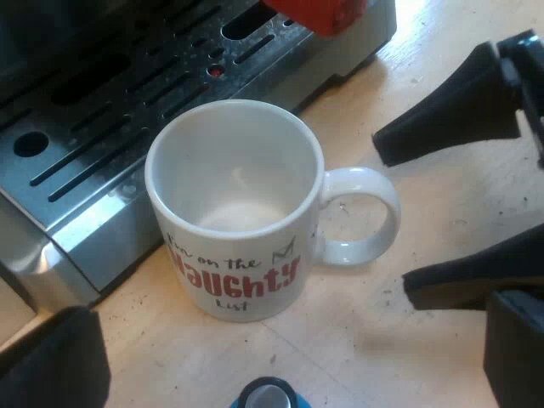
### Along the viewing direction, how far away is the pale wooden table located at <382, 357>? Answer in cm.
Around 27.9 cm.

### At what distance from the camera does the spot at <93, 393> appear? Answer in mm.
The depth is 114 mm.

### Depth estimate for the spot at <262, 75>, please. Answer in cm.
31.9 cm from the camera.

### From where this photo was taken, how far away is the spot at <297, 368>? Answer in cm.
27.5 cm.

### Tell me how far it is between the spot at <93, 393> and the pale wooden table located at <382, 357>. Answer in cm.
Straight line: 19.5 cm.

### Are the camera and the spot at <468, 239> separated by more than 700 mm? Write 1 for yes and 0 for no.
0

